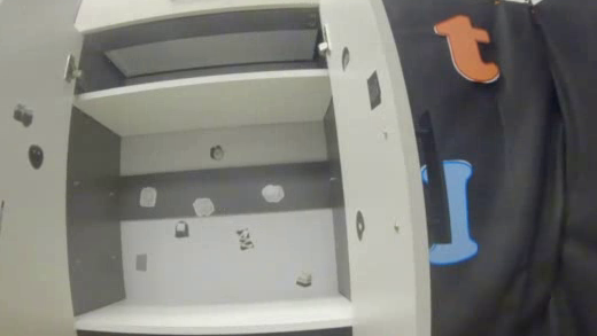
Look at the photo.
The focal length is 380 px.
deeper of the spot at pixel (190, 333) and the spot at pixel (488, 314): the spot at pixel (488, 314)
depth reading for the spot at pixel (374, 265): 15.3 in
depth at the spot at pixel (402, 110): 12.3 in
camera-to-spot at pixel (265, 77) distance: 22.7 in
